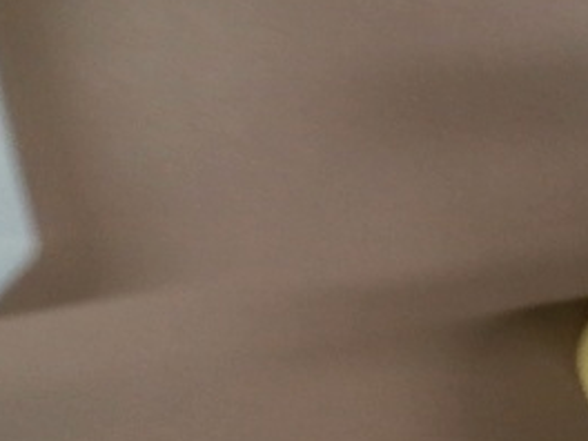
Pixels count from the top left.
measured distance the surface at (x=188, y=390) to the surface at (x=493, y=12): 19.2 cm
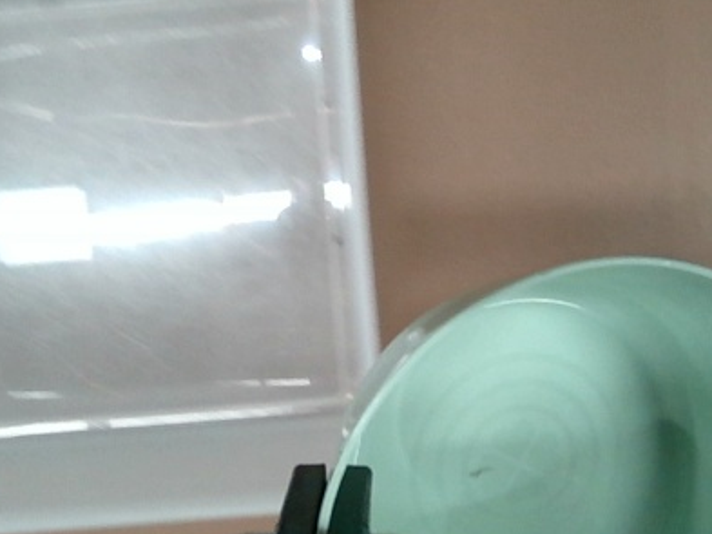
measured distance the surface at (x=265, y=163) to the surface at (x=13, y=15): 14.3 cm
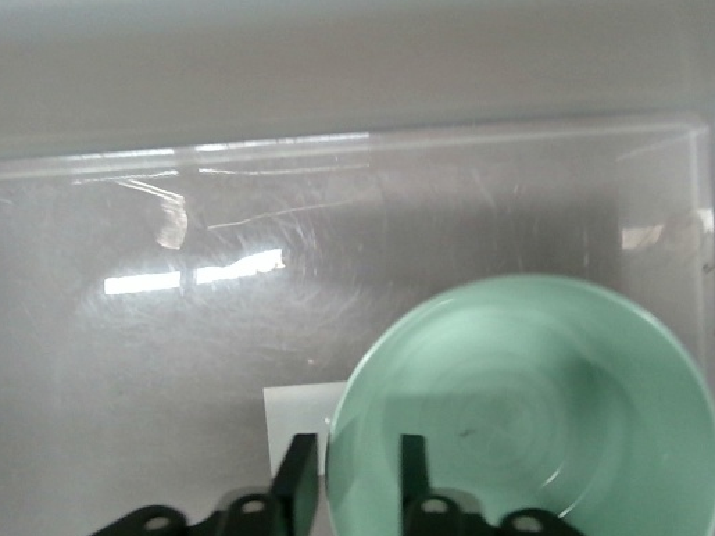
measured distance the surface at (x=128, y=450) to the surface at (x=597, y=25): 21.0 cm
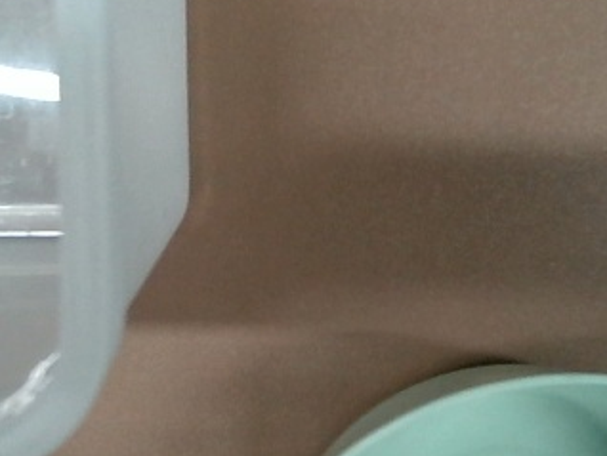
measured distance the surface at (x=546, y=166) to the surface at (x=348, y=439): 7.2 cm
